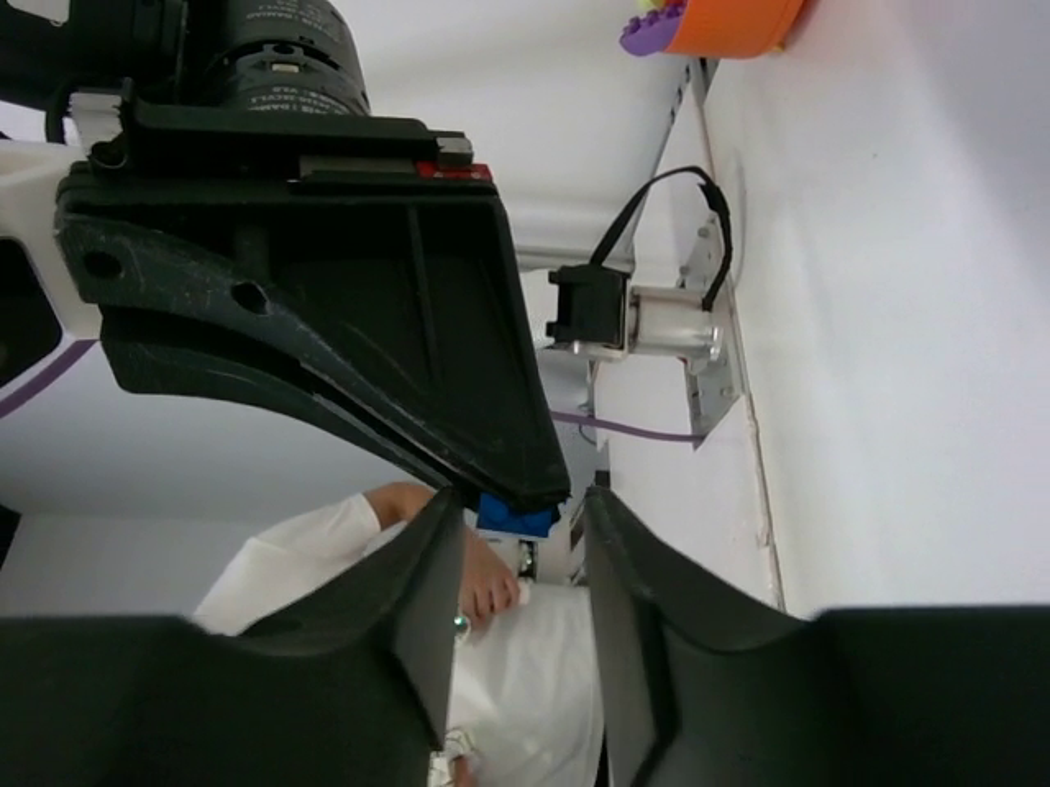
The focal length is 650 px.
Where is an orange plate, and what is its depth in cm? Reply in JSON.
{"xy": [716, 28], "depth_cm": 46.5}
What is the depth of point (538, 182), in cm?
92.9
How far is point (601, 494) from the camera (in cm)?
13.4
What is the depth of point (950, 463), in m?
0.304
